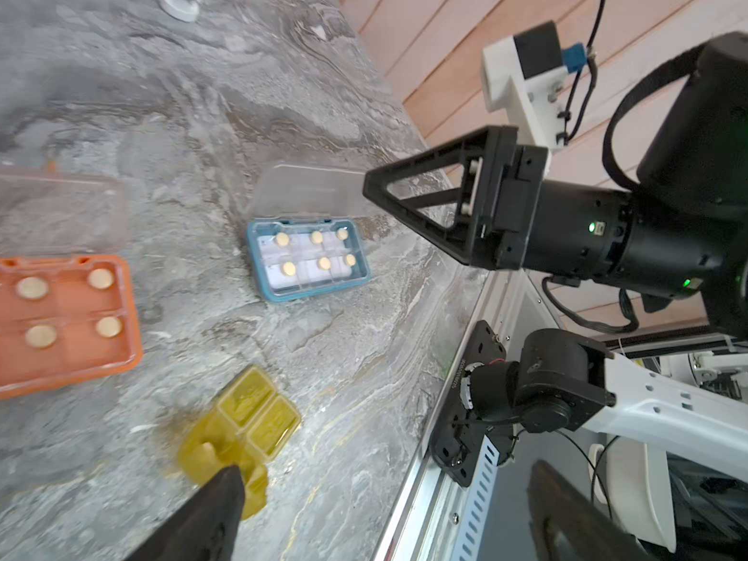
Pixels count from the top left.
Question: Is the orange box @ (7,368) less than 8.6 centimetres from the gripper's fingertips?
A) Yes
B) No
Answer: B

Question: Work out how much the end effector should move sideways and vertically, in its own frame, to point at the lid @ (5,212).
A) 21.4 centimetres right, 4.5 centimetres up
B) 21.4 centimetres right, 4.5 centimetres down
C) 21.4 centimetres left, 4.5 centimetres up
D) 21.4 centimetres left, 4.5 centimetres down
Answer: C

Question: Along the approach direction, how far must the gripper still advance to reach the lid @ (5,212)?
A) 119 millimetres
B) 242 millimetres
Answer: A

